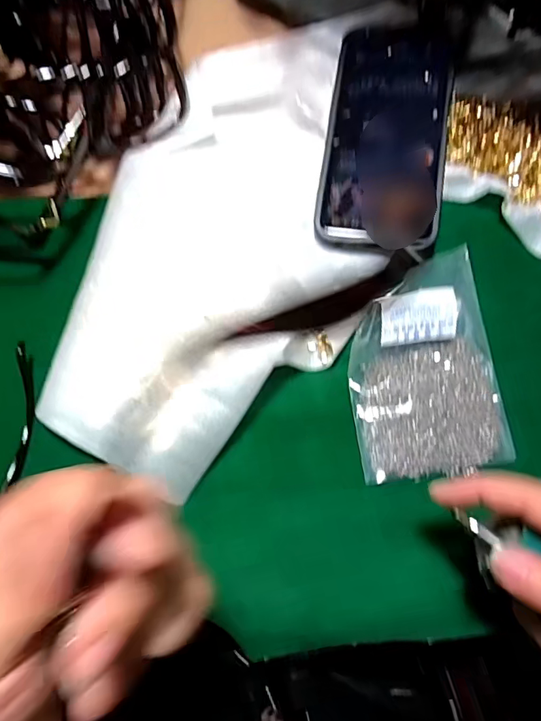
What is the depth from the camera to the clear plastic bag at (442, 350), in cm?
29.9
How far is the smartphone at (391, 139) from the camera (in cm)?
33.4
